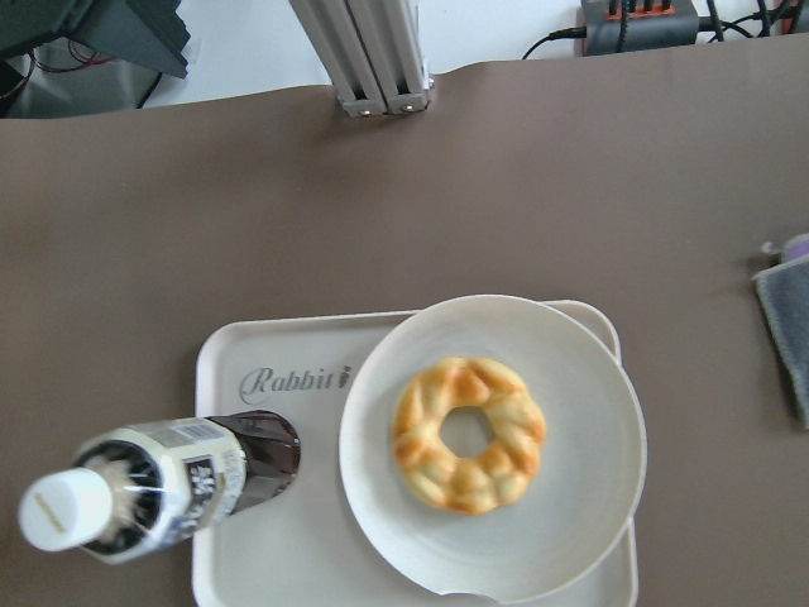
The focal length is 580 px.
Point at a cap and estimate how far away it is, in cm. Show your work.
Location: (66, 508)
Endpoints: (54, 475), (78, 545)
Size in pixels = sqrt((78 - 54)**2 + (545 - 475)**2) = 74 px
Real size ~ 3.5 cm
Distance from the camera = focal length * real size / size in pixels = 580 * 3.5 / 74 = 27.4 cm
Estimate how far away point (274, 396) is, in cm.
44.2
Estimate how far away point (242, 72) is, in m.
0.600
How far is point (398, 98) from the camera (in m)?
0.433
